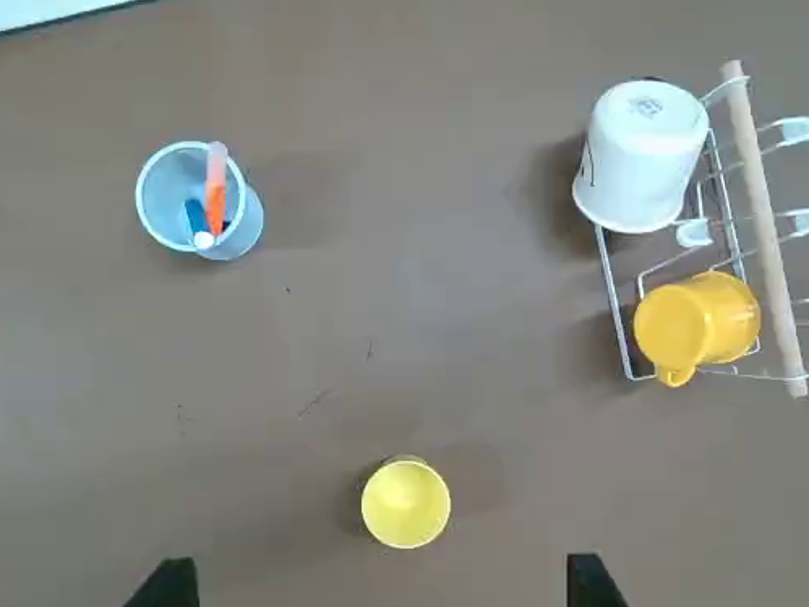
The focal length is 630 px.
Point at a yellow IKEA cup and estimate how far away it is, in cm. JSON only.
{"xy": [699, 320], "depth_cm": 45.8}
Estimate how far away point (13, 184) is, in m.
0.61
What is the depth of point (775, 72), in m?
0.62
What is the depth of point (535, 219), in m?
0.62
